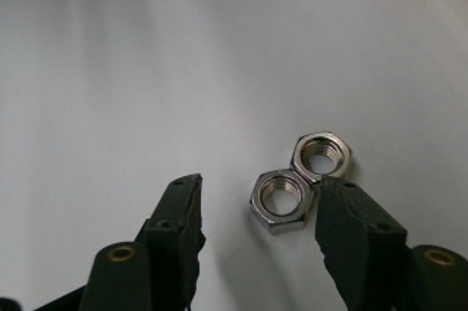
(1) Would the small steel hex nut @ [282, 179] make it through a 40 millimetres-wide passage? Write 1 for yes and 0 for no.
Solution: 1
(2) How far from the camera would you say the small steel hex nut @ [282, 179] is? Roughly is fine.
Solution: approx. 116 millimetres
